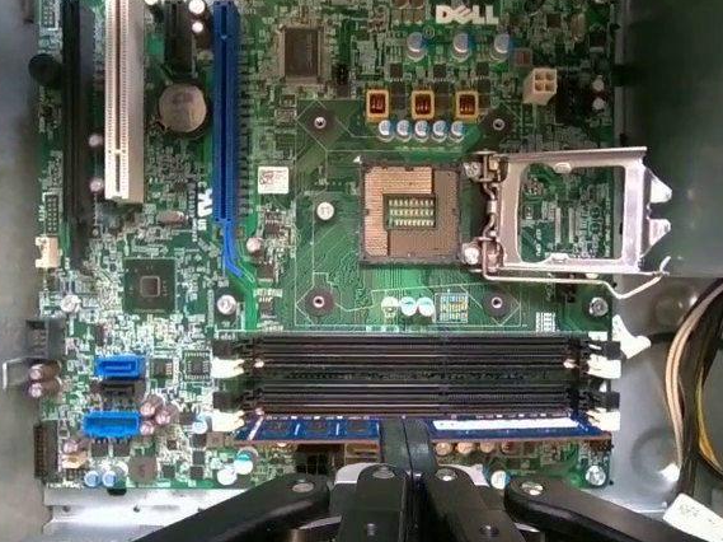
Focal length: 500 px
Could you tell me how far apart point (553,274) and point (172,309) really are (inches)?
6.4 inches
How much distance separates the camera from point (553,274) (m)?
0.211 metres
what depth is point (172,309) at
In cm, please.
21.3 centimetres
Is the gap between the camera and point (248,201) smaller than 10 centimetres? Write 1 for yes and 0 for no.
0
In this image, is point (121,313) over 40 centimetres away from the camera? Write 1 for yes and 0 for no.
0
